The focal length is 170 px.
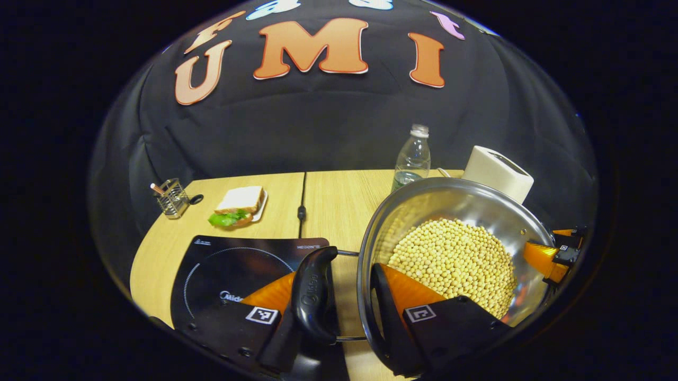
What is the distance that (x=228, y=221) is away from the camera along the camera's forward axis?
27.6 cm

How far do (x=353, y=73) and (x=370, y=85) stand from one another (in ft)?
0.206

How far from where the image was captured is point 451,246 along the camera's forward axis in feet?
0.580

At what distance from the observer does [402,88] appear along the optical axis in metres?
0.384

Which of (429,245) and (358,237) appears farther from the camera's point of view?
(358,237)

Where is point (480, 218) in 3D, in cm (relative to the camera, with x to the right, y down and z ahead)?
(22.6, 4.9, 19.3)

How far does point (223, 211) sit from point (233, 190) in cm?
8.7

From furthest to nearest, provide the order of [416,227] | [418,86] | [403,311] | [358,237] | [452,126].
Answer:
[452,126] → [418,86] → [358,237] → [416,227] → [403,311]

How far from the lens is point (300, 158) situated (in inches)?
20.89

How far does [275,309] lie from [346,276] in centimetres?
18.3

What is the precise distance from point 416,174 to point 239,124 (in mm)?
525

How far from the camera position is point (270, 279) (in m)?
0.169

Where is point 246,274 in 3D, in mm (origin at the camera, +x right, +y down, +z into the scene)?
(-121, 123, 169)

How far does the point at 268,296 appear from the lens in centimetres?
8.0

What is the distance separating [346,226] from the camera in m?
0.321

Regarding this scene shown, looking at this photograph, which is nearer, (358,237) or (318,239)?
(318,239)

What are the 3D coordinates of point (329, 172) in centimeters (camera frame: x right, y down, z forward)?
(-2.9, -6.8, 50.8)

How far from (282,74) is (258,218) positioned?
0.443 m

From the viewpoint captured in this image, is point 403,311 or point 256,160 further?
point 256,160

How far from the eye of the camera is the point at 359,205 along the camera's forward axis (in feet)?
1.235

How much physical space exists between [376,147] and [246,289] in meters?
0.535

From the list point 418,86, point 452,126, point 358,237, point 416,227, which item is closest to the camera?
point 416,227

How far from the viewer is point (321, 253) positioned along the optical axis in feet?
0.412
